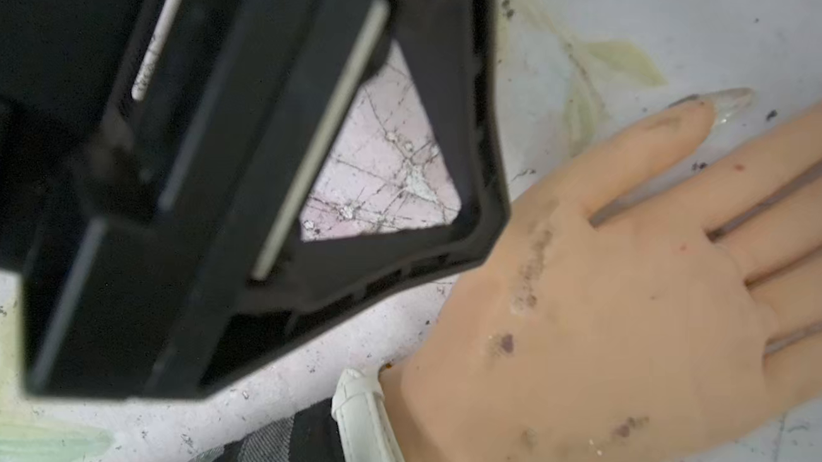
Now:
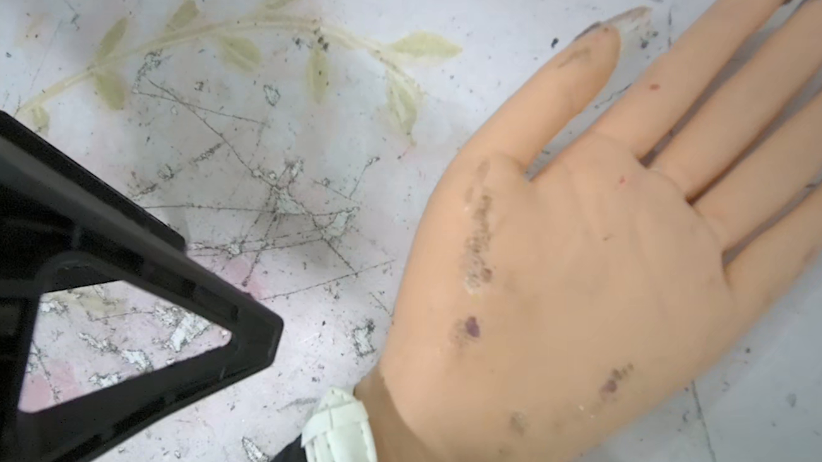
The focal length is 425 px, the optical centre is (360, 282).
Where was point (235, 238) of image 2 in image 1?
[351, 201]
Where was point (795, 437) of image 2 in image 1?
out of view
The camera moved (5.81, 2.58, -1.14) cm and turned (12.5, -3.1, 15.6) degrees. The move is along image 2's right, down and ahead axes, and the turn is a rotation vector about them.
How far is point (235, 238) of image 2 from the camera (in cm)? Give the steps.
In image 1: (351, 201)
Lens distortion: small
Corrected for the turn = (351, 201) rotated by (-12.5, 3.1, -15.6) degrees = (365, 296)
Shift in x = 365 - 235 = 130 px
Pixels from centre = 365 - 360 = 5 px
Depth = (focal length * move right - pixels from centre * move ahead) / shift = (425 * 5.81 - 5 * (-1.14)) / 130 = (2469.25 - (-5.7)) / 130 = 2474.95 / 130 = 19.0 cm
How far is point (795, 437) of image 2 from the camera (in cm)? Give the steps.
In image 1: out of view, so can't triangulate
Depth: about 12.4 cm
